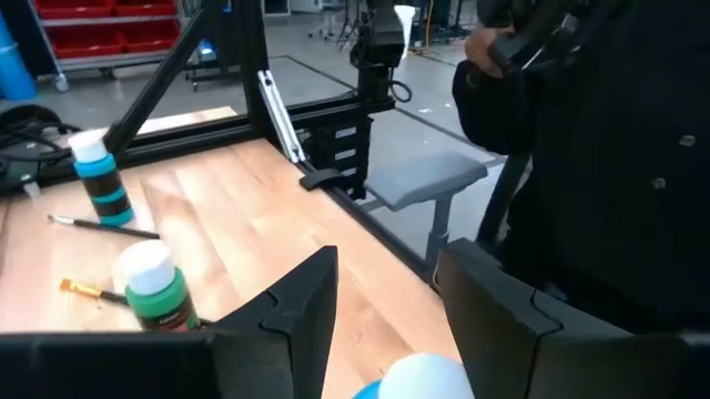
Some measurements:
(1) If you faced the camera, which of your ears, left or right, would be nearer to the white cap at pixel (146, 265)?
Solution: right
(2) Stitching this image onto the right end of a panorama, would the white cap at pixel (146, 265) sit nearer the stitch line than the far edge?
Solution: yes
(3) Working up from the photo's lower edge, would the white cap at pixel (146, 265) be met later than the blue paint bottle at pixel (94, 162)?
Solution: no
(4) If the white cap at pixel (146, 265) and the blue paint bottle at pixel (94, 162) swapped places, would the white cap at pixel (146, 265) end up closer to the camera than it is now?
Solution: no
(5) If you cropped rows off the bottom of the photo one at a time, which of the blue paint bottle at pixel (94, 162) or the white cap at pixel (146, 265) would disappear first?
Solution: the white cap
